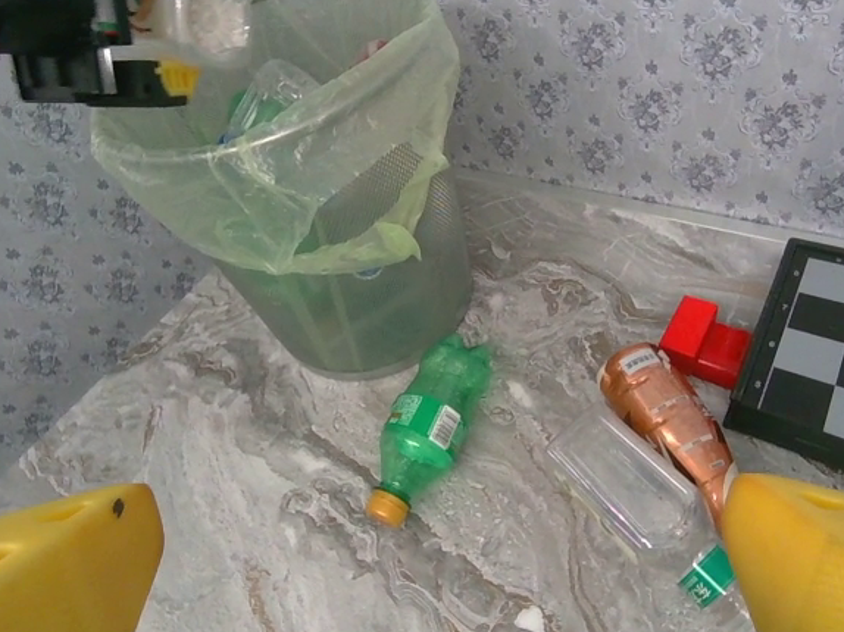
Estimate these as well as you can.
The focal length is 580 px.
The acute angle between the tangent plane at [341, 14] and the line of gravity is 5 degrees.
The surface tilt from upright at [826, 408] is 89 degrees.
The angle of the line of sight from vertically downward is 42 degrees.
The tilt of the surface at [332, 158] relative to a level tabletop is 45 degrees.
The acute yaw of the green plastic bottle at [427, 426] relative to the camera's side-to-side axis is 65 degrees.
